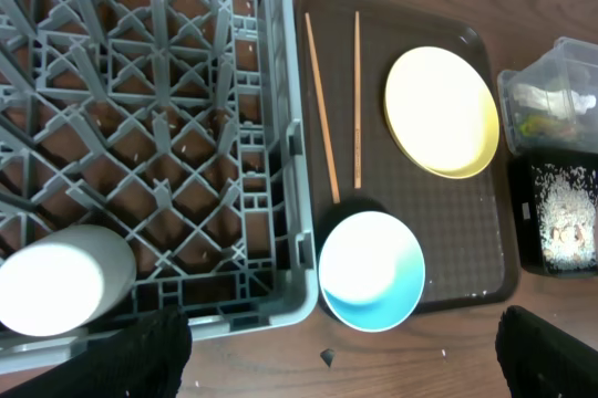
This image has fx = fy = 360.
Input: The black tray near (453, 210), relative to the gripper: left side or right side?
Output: right
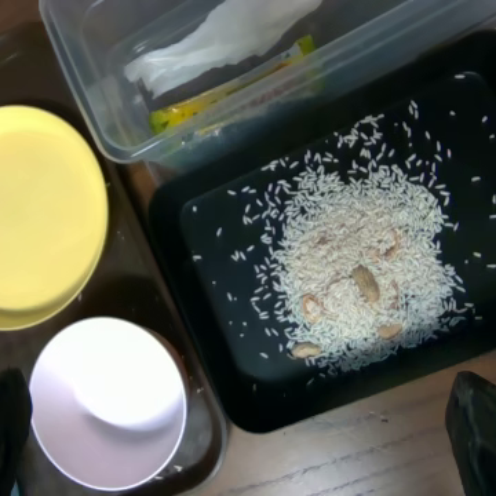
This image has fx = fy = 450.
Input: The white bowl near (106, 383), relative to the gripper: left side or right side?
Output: left
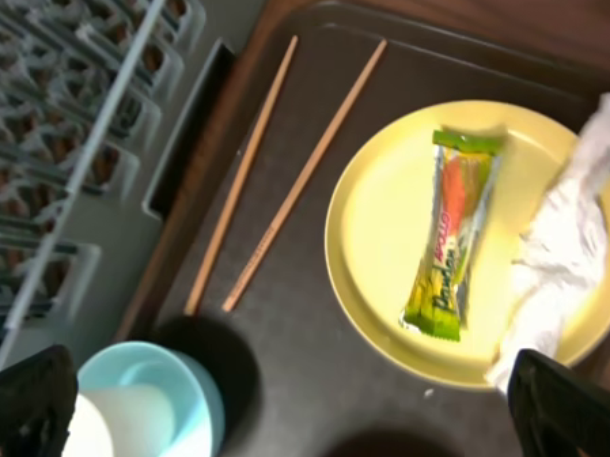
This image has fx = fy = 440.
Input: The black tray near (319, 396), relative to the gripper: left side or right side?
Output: right
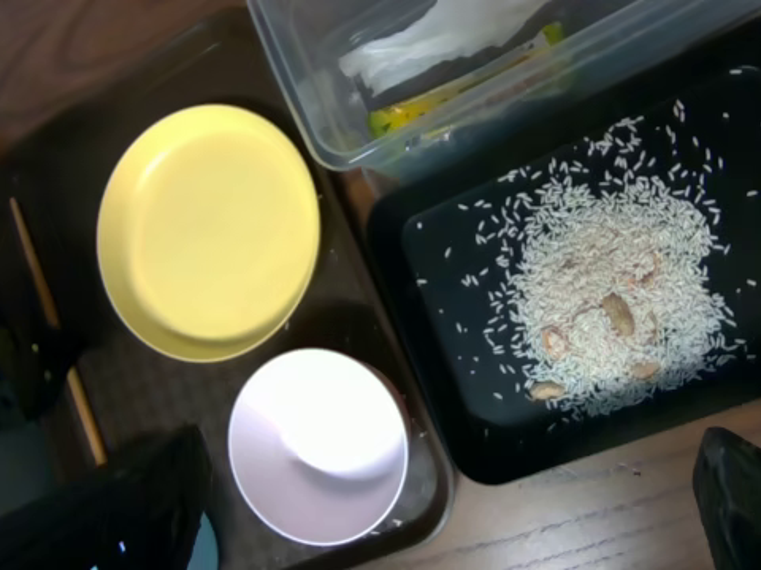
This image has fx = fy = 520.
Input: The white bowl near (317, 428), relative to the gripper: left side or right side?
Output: left
